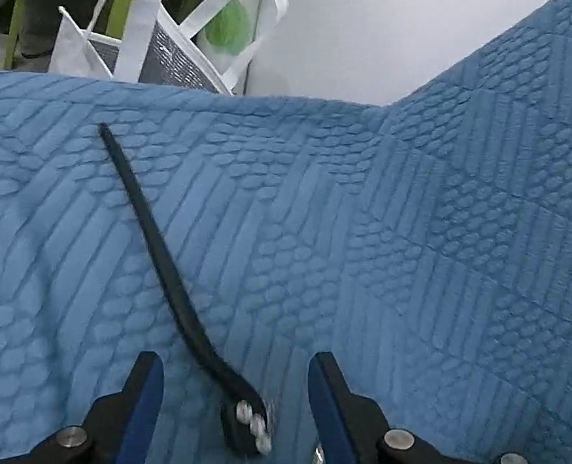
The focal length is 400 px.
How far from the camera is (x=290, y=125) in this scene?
271 mm

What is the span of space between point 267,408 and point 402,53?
411mm

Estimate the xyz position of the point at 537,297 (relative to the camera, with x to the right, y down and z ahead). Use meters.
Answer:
(0.174, 0.041, 0.235)

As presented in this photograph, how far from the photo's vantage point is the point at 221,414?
0.484 feet

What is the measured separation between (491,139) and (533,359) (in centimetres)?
15.4

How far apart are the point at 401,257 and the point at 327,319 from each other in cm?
8.8

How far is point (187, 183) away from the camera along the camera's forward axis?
200mm

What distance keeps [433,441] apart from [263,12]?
0.68m

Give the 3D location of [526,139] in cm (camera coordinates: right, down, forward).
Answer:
(16.7, -6.5, 23.7)

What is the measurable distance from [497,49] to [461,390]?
24.5 cm

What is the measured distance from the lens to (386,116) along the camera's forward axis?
11.88 inches

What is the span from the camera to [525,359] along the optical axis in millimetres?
236

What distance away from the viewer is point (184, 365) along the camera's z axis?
0.16 metres

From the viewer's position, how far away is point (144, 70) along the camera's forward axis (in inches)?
18.91

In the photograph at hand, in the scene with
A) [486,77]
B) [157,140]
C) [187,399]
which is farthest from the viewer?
[486,77]

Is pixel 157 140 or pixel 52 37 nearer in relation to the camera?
pixel 157 140

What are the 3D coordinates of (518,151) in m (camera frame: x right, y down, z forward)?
(0.162, -0.058, 0.243)

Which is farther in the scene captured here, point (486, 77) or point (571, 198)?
point (486, 77)

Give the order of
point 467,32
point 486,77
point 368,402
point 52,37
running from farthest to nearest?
point 52,37, point 467,32, point 486,77, point 368,402

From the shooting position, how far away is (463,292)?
26.2 centimetres

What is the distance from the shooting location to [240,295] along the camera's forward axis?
0.626 feet

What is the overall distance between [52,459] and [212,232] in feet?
0.48

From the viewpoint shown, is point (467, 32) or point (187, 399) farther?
point (467, 32)
